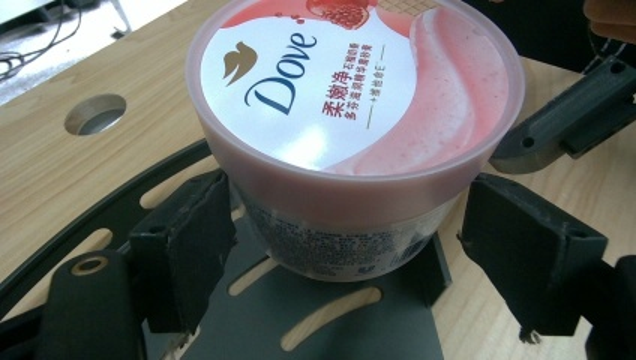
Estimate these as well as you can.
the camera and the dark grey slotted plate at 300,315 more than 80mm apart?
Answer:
yep
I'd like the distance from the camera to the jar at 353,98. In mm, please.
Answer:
73mm
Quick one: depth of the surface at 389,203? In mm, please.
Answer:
67mm
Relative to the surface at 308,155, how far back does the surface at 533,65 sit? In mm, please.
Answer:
207mm
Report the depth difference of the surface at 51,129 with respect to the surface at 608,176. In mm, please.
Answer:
58mm
